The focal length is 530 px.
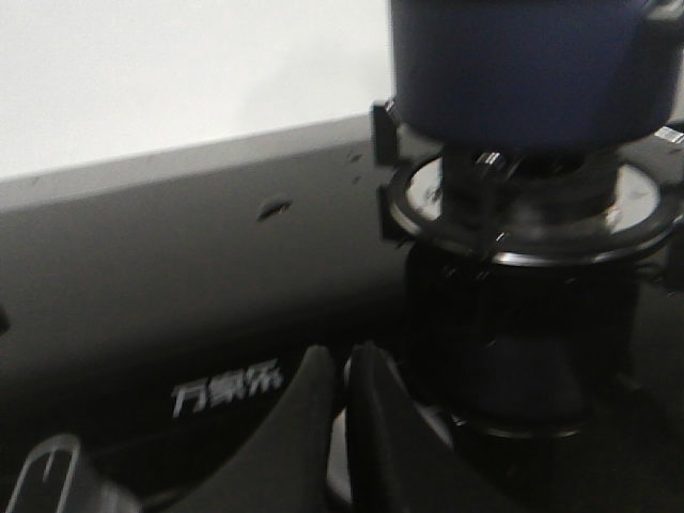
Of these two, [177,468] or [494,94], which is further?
[494,94]

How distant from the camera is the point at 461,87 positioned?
0.25 meters

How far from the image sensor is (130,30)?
1.583 ft

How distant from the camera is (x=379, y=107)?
371mm

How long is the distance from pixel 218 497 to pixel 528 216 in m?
0.26

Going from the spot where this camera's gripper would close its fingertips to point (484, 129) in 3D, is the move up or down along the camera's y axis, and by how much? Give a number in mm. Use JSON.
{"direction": "up", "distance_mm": 84}

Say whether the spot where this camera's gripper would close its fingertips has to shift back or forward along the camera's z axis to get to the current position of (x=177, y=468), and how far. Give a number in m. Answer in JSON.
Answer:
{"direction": "forward", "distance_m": 0.084}

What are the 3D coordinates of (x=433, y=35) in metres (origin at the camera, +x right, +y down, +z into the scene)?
(0.042, -0.093, 0.248)

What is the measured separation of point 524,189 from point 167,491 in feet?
0.72

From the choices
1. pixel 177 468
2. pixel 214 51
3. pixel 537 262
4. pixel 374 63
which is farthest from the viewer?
pixel 374 63

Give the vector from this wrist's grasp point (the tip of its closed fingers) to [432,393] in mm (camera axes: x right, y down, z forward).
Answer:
(37, 33, 102)

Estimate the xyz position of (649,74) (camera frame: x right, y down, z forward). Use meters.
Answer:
(0.137, -0.072, 0.238)

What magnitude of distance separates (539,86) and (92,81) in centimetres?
41.7

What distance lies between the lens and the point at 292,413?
0.274 ft

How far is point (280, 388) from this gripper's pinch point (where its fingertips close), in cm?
12.3

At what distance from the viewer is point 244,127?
0.55 meters

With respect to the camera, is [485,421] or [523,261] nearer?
[485,421]

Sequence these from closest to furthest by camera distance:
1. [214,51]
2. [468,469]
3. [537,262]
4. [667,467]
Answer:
[468,469]
[667,467]
[537,262]
[214,51]

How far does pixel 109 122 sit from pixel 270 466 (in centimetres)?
51.4

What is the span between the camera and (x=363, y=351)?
0.357 feet

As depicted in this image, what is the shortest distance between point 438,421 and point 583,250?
0.422ft

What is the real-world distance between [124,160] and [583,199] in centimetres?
42.2

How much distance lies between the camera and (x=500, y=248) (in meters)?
0.28

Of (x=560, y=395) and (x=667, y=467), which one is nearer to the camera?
(x=667, y=467)

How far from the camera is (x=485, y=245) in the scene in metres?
0.29

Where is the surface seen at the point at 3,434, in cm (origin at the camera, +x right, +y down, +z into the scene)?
(-14.5, 8.5, 22.8)

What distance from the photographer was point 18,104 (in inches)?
19.10
